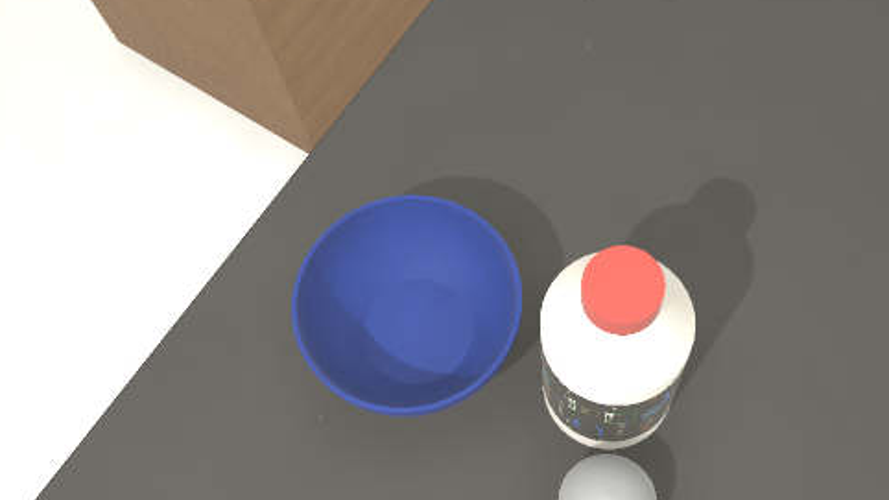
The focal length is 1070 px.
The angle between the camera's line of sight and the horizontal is 66°.
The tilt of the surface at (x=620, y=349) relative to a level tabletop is 57°.
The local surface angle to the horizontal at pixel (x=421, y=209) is 80°.
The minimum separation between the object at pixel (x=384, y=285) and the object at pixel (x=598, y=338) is 1.2cm.
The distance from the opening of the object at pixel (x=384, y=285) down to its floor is 4.3cm.
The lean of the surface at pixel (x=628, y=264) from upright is 90°.
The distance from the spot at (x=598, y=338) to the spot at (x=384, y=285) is 16.0cm.
